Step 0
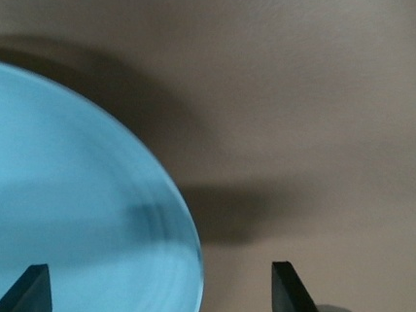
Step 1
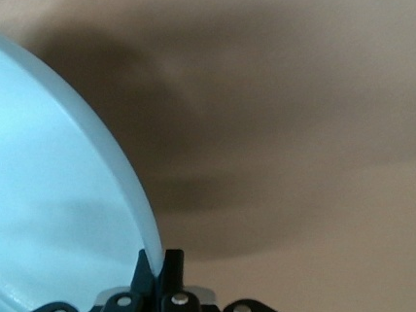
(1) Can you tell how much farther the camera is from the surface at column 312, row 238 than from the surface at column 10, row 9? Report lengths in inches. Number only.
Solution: 1.7
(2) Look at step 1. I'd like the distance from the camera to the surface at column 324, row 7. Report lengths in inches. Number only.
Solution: 7.7
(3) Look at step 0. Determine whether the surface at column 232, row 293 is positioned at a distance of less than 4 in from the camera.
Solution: no
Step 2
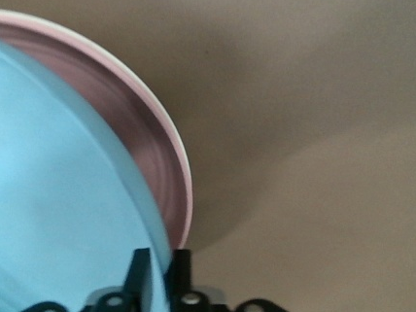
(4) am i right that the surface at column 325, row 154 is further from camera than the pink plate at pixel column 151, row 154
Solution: yes
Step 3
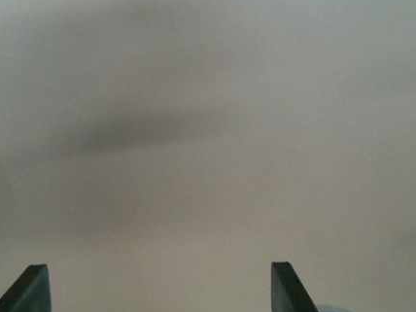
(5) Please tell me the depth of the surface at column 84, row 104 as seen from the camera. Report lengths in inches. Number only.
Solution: 15.8
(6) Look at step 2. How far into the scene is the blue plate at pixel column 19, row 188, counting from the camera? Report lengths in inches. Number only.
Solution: 7.1
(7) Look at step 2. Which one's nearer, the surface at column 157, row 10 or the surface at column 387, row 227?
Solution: surface at column 157, row 10
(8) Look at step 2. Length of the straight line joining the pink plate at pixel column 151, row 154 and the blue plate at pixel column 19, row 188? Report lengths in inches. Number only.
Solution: 2.6
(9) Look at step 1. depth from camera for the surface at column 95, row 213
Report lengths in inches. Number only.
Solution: 6.5
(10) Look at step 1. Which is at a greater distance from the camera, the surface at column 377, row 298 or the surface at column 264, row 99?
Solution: surface at column 377, row 298
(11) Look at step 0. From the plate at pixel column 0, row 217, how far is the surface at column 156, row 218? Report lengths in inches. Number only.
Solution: 3.0
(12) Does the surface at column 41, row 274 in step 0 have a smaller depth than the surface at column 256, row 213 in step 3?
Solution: yes
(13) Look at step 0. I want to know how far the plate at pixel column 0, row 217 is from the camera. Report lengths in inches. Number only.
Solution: 7.0
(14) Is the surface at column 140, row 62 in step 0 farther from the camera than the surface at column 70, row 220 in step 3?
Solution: no
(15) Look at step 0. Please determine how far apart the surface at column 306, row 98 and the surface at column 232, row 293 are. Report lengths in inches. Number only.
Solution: 4.4
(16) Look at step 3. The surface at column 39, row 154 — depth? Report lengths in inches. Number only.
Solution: 16.9
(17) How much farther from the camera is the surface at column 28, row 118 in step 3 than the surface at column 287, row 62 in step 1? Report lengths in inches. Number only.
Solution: 7.8
